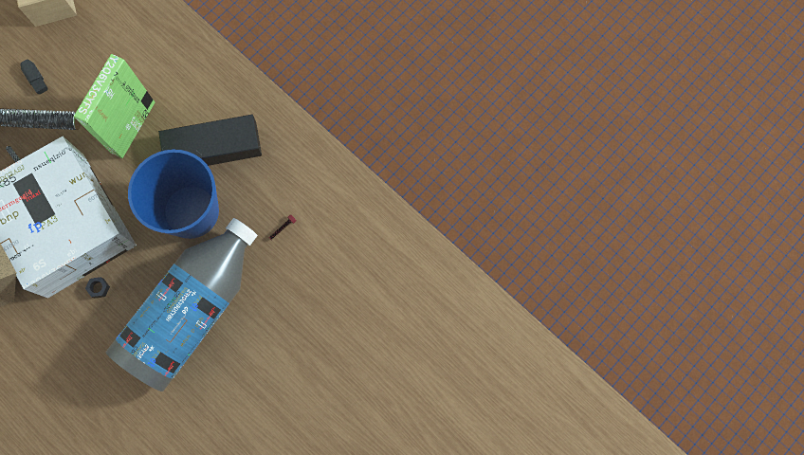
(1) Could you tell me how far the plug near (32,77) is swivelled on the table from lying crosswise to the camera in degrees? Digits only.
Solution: 56
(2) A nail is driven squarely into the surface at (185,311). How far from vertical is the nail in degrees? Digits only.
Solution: 21
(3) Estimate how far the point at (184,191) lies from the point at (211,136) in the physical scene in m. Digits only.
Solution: 0.065
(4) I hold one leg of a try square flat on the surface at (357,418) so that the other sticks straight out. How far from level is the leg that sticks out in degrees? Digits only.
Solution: 90
